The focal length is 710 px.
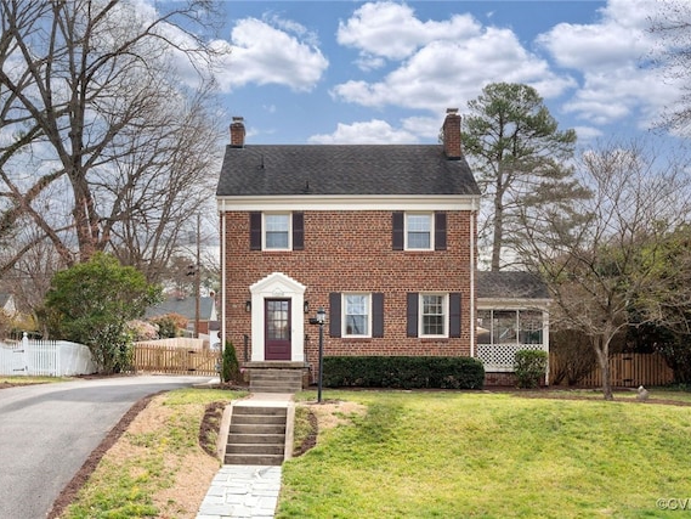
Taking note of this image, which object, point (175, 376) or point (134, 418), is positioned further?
point (175, 376)

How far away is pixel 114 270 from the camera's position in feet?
83.6

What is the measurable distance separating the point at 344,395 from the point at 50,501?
8.78 metres

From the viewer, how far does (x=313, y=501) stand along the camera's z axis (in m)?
11.0

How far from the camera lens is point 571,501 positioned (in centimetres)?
1149

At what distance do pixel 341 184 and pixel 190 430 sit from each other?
11.3 metres

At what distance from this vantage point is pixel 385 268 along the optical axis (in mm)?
22706

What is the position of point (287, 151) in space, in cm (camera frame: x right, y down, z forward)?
(-210, -389, 2565)

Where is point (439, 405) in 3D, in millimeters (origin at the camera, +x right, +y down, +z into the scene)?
(2123, 3308, 16209)

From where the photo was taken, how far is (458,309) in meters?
22.7

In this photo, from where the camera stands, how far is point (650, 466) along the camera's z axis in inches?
518

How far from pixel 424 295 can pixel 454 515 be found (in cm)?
1247

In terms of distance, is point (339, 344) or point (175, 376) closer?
point (339, 344)

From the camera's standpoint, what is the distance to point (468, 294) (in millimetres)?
22760

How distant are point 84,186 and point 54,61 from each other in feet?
18.6

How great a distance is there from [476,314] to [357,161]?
6688 millimetres

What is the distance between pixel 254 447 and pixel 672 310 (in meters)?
17.1

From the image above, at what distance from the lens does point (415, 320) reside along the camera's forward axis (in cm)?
2268

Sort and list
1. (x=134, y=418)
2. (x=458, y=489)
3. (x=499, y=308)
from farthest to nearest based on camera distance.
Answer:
1. (x=499, y=308)
2. (x=134, y=418)
3. (x=458, y=489)

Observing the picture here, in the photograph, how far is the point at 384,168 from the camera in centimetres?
2443

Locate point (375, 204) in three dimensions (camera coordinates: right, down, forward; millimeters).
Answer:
(968, -1744, 22768)

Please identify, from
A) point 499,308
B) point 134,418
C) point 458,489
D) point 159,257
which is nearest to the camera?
point 458,489
